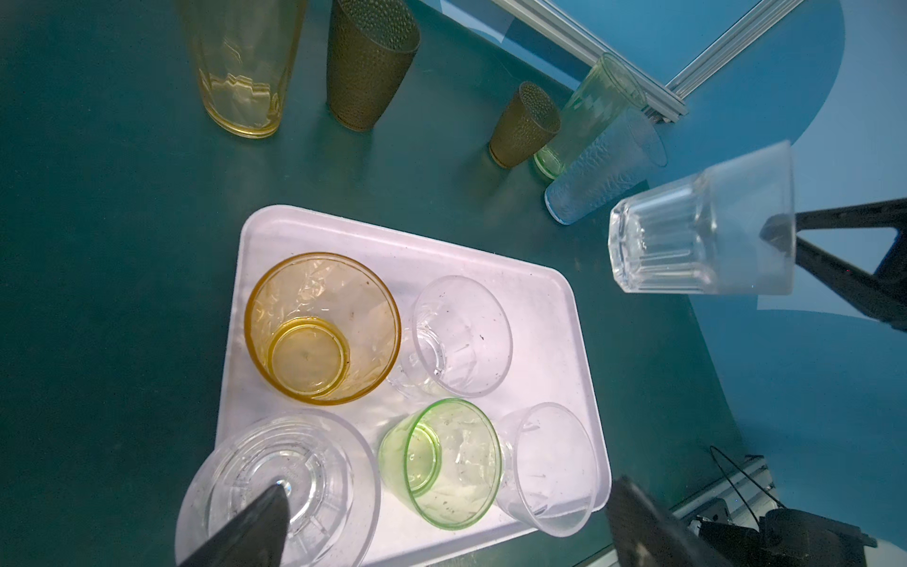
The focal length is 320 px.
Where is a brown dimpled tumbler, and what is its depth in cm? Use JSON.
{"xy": [382, 22], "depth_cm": 28.4}
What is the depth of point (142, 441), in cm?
18.6
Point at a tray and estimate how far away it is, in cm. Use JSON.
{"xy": [285, 231], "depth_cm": 25.9}
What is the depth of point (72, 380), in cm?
17.9
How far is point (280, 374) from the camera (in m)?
0.226
